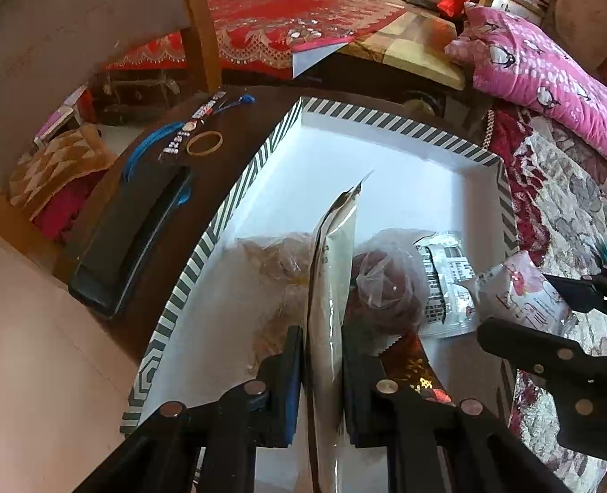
Measured from the camera, the flat beige foil pouch seen at x=329, y=318 is ninety-seven millimetres away.
The segment joining the flat beige foil pouch seen at x=329, y=318 and the spot at pixel x=276, y=172 has a length of one hundred seventy-seven millimetres.
Seen from the camera, the white striped-rim cardboard box seen at x=367, y=121 lies at a depth of two hundred sixty-one millimetres.
Looking through the camera, the spot at pixel x=329, y=237 is about one hundred nine millimetres away.
Weighing the spot at pixel x=207, y=80 against the spot at pixel x=276, y=172 for camera distance, the nearer is the spot at pixel x=276, y=172.
